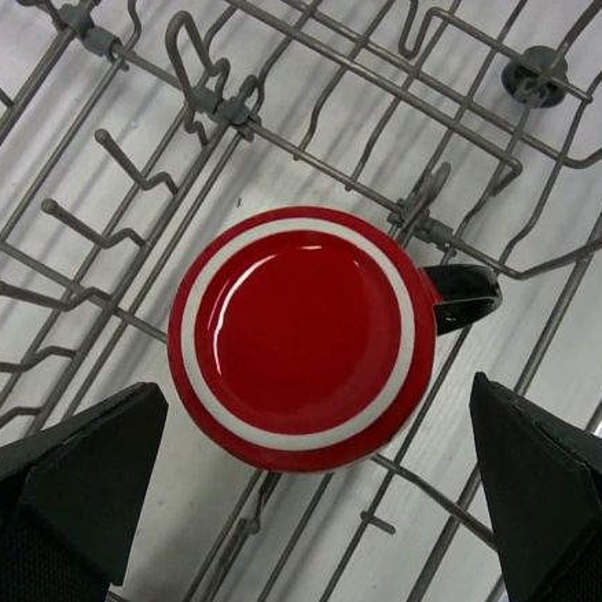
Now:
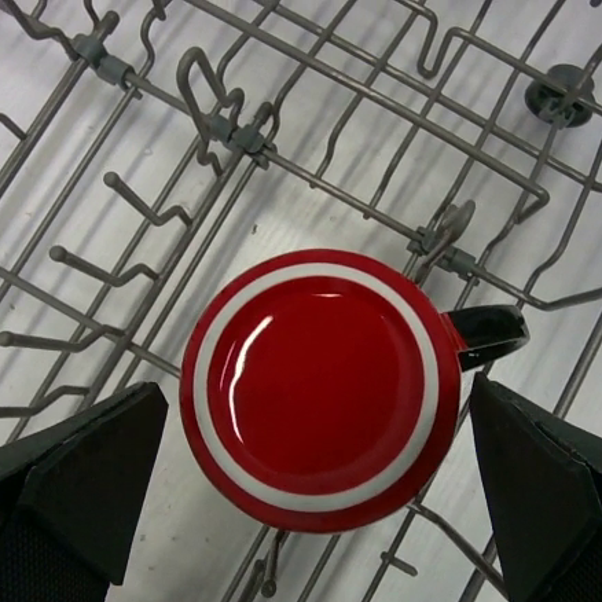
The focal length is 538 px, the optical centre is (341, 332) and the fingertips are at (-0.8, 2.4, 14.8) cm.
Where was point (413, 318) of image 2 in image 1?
[391, 269]
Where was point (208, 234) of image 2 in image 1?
[193, 203]
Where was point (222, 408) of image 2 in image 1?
[208, 353]
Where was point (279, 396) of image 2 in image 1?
[265, 343]
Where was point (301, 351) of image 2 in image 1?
[286, 301]
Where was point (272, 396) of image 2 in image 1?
[258, 343]
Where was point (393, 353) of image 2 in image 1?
[372, 304]
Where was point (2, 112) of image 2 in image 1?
out of view
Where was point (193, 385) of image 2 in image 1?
[180, 334]
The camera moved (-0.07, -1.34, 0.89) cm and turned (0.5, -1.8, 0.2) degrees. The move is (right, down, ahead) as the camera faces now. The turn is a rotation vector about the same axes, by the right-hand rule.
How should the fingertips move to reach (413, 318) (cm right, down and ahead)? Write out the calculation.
Match in image 1: (391, 269)
Lens distortion: small
Without the rotation = (391, 269) rotated by (-0.5, 1.8, -0.2) degrees = (408, 273)
Disparity in y = 273 − 318 = -45 px
Pixels from centre = 273 − 332 = -59 px
Depth = (focal length × move down − pixels from centre × move ahead) ÷ disparity = (538 × (-1.34) − (-59) × 0.89) ÷ (-45) = (-720.92 − (-52.51)) ÷ (-45) = -668.41 ÷ (-45) = 14.9 cm
Right of the camera = (x − centre x) × depth ÷ focal length = (413 − 341) × 14.9 ÷ 538 = 2.0 cm
Down from the camera = (y − centre y) × depth ÷ focal length = (318 − 332) × 14.9 ÷ 538 = -0.4 cm
Offset = (right, down, depth) − fingertips = (2.0, -0.4, 14.9) − (-0.8, 2.4, 14.8) = (2.8, -2.8, 0.1) cm
Between the fingers? no
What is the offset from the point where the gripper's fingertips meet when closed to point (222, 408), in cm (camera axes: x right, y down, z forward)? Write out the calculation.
Match in image 1: (208, 353)
Lens distortion: small
Without the rotation = (208, 353) rotated by (-0.5, 1.8, -0.2) degrees = (226, 358)
Disparity in y = 358 − 408 = -50 px
Pixels from centre = 358 − 332 = 26 px
Depth = (focal length × move down − pixels from centre × move ahead) ÷ disparity = (538 × (-1.34) − 26 × 0.89) ÷ (-50) = (-720.92 − 23.14) ÷ (-50) = -744.06 ÷ (-50) = 14.9 cm
Right of the camera = (x − centre x) × depth ÷ focal length = (222 − 341) × 14.9 ÷ 538 = -3.3 cm
Down from the camera = (y − centre y) × depth ÷ focal length = (408 − 332) × 14.9 ÷ 538 = 2.1 cm
Offset = (right, down, depth) − fingertips = (-3.3, 2.1, 14.9) − (-0.8, 2.4, 14.8) = (-2.5, -0.3, 0.1) cm
Between the fingers? maybe
